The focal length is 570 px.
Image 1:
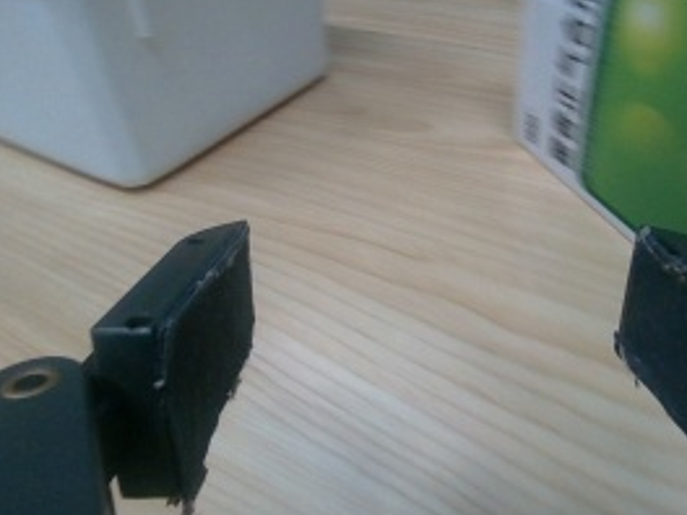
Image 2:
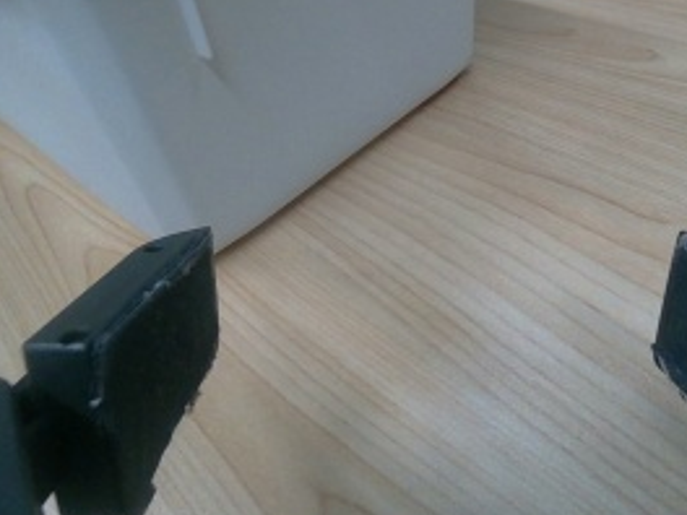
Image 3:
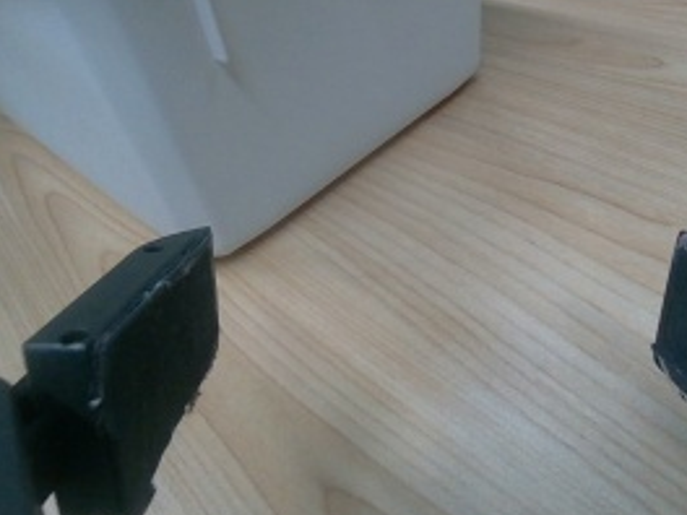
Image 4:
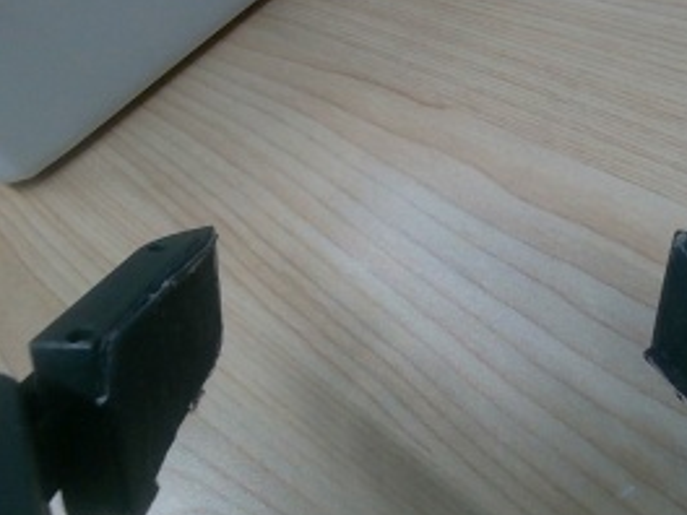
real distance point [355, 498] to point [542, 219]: 81 mm.
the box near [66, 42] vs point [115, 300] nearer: Point [115, 300].
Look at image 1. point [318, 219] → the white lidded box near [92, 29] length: 113 mm.
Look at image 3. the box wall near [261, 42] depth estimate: 162 mm.
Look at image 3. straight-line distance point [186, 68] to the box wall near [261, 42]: 25 mm.
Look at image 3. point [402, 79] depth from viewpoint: 211 mm.
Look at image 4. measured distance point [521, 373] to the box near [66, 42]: 171 mm.
